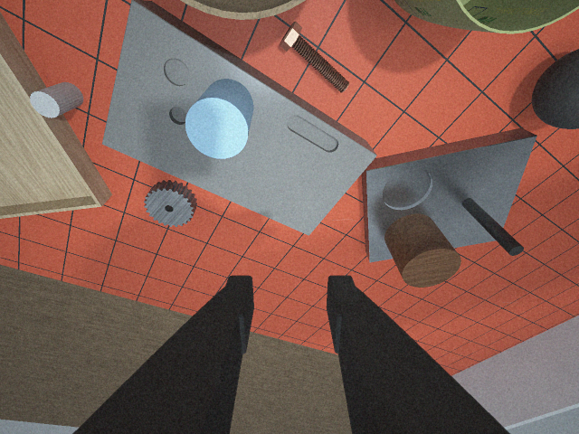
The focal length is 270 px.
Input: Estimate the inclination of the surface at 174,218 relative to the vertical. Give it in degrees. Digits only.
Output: 90
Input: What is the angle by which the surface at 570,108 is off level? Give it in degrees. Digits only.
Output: 50
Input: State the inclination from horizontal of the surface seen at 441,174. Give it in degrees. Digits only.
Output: 0
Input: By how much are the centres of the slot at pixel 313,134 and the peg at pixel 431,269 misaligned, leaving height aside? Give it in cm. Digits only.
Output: 16.2
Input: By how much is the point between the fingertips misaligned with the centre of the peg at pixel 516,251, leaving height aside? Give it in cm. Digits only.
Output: 19.7
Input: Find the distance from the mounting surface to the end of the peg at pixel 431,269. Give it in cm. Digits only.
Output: 5.1
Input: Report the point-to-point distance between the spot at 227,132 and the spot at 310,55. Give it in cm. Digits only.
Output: 9.4
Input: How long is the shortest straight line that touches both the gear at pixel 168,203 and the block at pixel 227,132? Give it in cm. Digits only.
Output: 2.5
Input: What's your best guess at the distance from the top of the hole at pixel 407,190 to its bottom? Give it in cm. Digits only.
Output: 0.4
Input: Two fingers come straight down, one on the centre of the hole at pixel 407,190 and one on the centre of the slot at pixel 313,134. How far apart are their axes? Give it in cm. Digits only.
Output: 11.3
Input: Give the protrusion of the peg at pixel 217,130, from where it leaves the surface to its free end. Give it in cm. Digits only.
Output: 5.1
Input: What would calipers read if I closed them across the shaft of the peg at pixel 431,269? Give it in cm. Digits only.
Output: 5.4
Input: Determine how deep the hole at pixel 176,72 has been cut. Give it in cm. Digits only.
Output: 0.3
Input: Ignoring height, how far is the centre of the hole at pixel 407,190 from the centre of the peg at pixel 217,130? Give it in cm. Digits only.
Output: 17.7
